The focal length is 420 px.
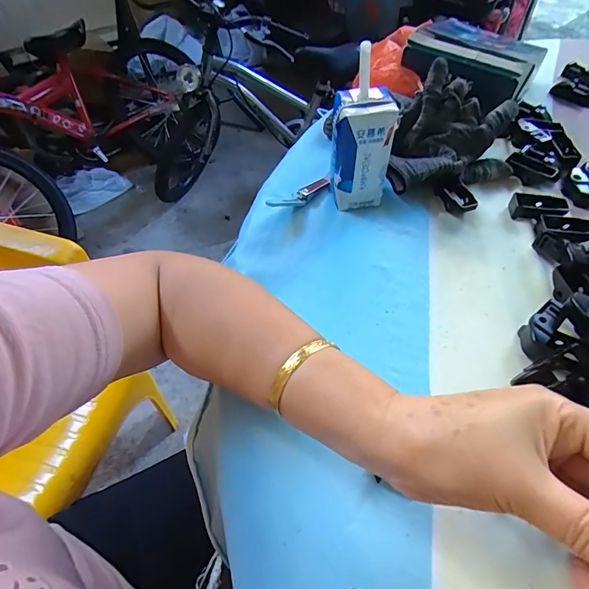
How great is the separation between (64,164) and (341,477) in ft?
6.120

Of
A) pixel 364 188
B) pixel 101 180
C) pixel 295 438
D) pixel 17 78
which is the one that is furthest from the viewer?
pixel 17 78

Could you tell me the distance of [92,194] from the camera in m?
1.790

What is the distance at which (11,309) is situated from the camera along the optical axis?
20.6 cm

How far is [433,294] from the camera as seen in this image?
353 mm

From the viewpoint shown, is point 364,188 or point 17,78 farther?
point 17,78

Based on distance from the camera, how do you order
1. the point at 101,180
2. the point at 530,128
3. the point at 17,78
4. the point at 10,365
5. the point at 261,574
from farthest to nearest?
the point at 17,78 → the point at 101,180 → the point at 530,128 → the point at 261,574 → the point at 10,365

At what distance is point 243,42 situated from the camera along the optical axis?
2315 mm

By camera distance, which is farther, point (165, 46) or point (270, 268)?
point (165, 46)

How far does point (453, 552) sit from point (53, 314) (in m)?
0.260

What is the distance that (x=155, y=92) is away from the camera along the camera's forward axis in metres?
1.841

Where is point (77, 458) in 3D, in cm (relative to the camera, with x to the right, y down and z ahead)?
(-35.6, 27.0, 69.2)

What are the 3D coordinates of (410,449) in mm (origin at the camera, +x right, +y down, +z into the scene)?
(51, 68, 186)

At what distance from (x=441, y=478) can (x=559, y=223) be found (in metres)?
0.321

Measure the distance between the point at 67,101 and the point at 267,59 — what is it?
1377 mm

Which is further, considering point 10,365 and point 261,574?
point 261,574

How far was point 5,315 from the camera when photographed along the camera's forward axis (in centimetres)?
20.1

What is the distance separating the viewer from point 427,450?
181 mm

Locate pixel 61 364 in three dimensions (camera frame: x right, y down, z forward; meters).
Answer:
(-0.121, 0.036, 0.218)

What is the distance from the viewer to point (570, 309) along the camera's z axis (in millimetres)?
319

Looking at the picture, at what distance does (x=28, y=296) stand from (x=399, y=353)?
24.7 cm

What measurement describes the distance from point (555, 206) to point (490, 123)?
0.355 ft

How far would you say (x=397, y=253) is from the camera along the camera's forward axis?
1.256 feet
